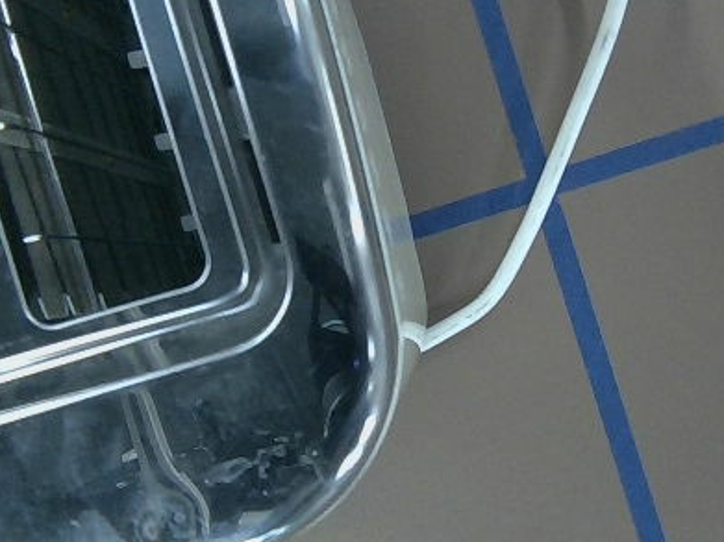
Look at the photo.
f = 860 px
what is distance of the surface at (34, 213) to the camera
Measure in metres. No need to be exact. Answer: Close to 0.19 m.
Measure how far the surface at (56, 269) and the surface at (571, 417) are from each other. Measure in metres. No need to be exact. Answer: I'd say 0.22 m.
Can you tell how far the surface at (458, 291) is from the camera in metres? No need to be exact. Answer: That's 0.35 m.
From the camera's point of view, which is nearer: the surface at (571, 417) or the surface at (65, 413)? Answer: The surface at (65, 413).
Given the surface at (56, 269) and the surface at (532, 171), return the one closer to the camera. Answer: The surface at (56, 269) is in front.
I want to know how far the surface at (713, 82) is from the camera. Measure in metres. No need to be exact. Answer: About 0.34 m from the camera.
